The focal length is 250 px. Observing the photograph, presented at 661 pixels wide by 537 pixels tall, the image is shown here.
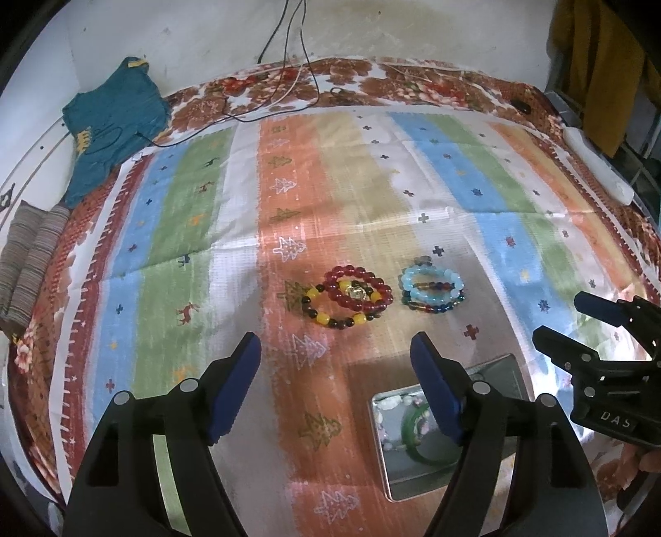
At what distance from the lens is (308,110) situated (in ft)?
1.769

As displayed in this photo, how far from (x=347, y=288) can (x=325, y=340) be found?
0.066 m

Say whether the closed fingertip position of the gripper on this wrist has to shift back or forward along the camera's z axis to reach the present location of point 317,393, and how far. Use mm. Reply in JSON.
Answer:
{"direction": "forward", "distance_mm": 93}

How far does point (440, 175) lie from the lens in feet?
1.327

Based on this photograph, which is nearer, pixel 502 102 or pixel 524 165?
pixel 524 165

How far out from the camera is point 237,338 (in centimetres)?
25.0

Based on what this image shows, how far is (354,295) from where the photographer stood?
0.939ft

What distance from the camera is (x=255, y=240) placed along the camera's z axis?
1.059ft

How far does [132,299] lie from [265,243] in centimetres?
21.4

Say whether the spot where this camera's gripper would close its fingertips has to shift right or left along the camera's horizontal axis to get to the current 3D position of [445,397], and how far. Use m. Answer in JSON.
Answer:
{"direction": "right", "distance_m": 0.039}

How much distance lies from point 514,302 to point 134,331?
50.2cm

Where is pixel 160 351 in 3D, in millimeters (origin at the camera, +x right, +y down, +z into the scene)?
(-207, 93, 238)

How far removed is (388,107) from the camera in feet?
1.862

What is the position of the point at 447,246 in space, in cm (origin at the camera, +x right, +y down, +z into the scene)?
(15.2, -3.5, 31.9)

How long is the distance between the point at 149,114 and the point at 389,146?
72.9 cm

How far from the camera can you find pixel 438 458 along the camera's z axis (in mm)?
184

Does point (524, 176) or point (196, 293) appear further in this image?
point (524, 176)

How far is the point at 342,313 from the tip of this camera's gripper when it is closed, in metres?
0.144

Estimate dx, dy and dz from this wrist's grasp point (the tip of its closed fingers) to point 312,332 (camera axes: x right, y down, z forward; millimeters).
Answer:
(-23, 28, 129)

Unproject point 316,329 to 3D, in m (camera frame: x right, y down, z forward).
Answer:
(-0.020, 0.060, 0.262)

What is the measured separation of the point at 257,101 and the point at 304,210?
0.483m

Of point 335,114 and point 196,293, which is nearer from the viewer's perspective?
point 196,293

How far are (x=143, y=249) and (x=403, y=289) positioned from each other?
1.272 ft

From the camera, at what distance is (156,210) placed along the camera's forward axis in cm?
36.6

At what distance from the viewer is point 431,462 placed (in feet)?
0.597

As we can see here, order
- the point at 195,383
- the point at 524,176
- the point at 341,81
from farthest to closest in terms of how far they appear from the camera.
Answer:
the point at 341,81 → the point at 524,176 → the point at 195,383

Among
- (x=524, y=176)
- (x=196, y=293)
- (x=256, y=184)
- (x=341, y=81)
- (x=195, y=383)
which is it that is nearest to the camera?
(x=195, y=383)
